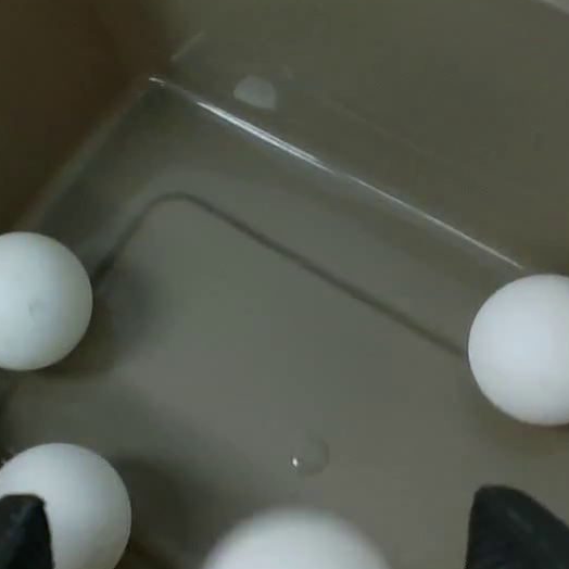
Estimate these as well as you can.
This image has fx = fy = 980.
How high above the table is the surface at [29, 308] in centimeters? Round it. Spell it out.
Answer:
four centimetres
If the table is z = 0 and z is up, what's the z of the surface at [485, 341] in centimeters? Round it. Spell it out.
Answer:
three centimetres
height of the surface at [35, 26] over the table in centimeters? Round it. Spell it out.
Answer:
five centimetres
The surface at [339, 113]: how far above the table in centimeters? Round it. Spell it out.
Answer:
two centimetres
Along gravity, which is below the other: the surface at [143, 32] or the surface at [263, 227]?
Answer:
the surface at [263, 227]
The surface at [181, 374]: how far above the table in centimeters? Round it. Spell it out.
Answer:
zero centimetres
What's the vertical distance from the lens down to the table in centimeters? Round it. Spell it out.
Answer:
twenty-eight centimetres
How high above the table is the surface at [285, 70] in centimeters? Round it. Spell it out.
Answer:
three centimetres
